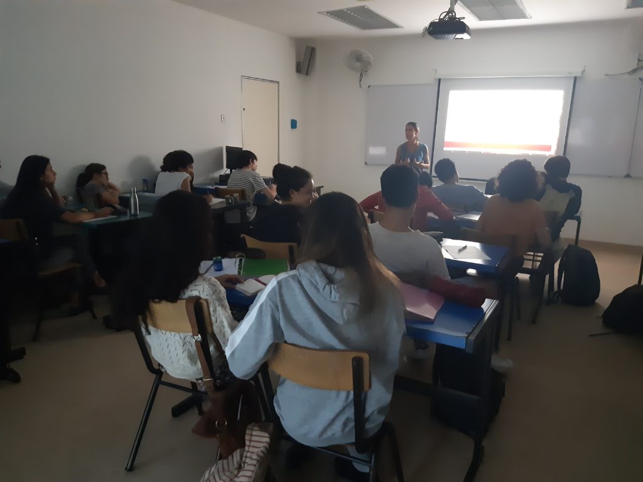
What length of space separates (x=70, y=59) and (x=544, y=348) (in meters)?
4.52

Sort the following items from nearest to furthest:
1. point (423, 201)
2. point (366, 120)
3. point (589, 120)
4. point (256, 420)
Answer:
point (256, 420) → point (423, 201) → point (589, 120) → point (366, 120)

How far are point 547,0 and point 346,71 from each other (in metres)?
3.18

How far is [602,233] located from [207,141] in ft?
16.9

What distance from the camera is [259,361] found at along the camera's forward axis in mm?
1391

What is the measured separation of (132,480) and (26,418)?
2.55 ft

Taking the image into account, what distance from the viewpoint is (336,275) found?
1.33 metres

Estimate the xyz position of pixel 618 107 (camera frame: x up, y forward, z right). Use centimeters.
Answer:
(161, 557, 357)

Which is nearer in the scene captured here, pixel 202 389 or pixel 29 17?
pixel 202 389

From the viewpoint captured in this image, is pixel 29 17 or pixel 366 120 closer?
pixel 29 17

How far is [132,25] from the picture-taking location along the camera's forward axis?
4.61m

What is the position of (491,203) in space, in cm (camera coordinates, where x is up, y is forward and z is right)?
(26, 321, 118)

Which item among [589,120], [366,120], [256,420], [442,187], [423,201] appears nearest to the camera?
[256,420]

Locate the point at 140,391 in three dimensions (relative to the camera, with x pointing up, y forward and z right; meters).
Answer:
(-0.81, 2.48, -0.97)

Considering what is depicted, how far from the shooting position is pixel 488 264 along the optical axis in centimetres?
247

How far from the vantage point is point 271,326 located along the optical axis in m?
1.33

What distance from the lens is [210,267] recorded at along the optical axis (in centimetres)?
224

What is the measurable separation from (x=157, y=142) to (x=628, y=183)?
5628 millimetres

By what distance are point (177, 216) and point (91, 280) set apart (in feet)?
8.02

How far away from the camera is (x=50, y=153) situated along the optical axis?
13.5ft

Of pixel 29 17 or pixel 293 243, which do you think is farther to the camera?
pixel 29 17

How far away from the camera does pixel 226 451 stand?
1615 millimetres

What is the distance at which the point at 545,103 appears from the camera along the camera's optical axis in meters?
6.00
